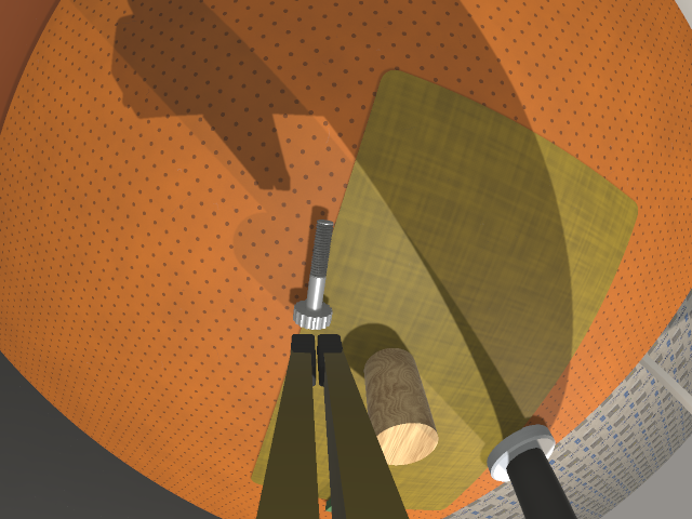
Input: I'd like the distance from the camera to the cylinder @ x=399, y=407. Report lengths in inches. Roughly is fine. Don't use digits.
Output: eight inches
Input: How far does the bolt @ x=314, y=307 lie from the point of view of this shot, in inches? Roughly is fine. Don't use digits.
Output: nine inches
Input: How far back from the lens is the spot at pixel x=61, y=430, in inches? Roughly is fine. Don't use digits.
Output: fourteen inches
Input: How far back from the lens is the spot at pixel x=268, y=163, in inches? Roughly is fine. Don't use digits.
Output: nine inches
Input: hey which is further back, the spot at pixel x=148, y=414 or the spot at pixel x=546, y=253
Output: the spot at pixel x=148, y=414
Input: Find the distance between the spot at pixel x=574, y=81 and the camera. Report lengths in inches. Roughly is fine. Don't use digits.
Output: eight inches
Input: Of the two, the spot at pixel x=172, y=101 and the spot at pixel x=193, y=477, which is closest to the camera?
Output: the spot at pixel x=172, y=101
